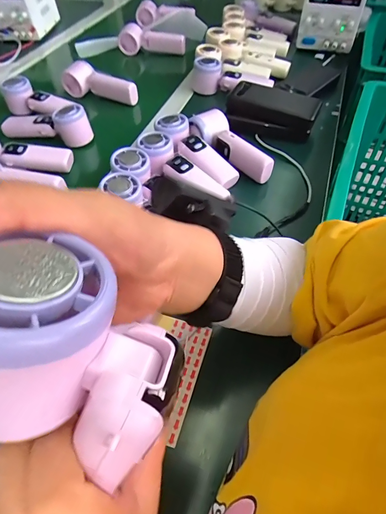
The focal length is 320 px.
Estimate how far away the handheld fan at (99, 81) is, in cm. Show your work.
Edges: (61, 76), (136, 87)
Actual size ≈ 16.1 cm
Size in pixels = √((136 - 61)² + (87 - 76)²) = 76 px
Depth = focal length × actual size / size in pixels = 320 × 16.1 / 76 = 67.8 cm
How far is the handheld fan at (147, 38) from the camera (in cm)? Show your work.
Edges: (118, 39), (185, 39)
Actual size ≈ 17.7 cm
Size in pixels = 185 - 118 = 67 px
Depth = focal length × actual size / size in pixels = 320 × 17.7 / 67 = 84.5 cm
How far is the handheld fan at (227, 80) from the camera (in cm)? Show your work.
Edges: (191, 76), (272, 81)
Actual size ≈ 17.0 cm
Size in pixels = √((272 - 191)² + (81 - 76)²) = 81 px
Depth = focal length × actual size / size in pixels = 320 × 17.0 / 81 = 67.2 cm
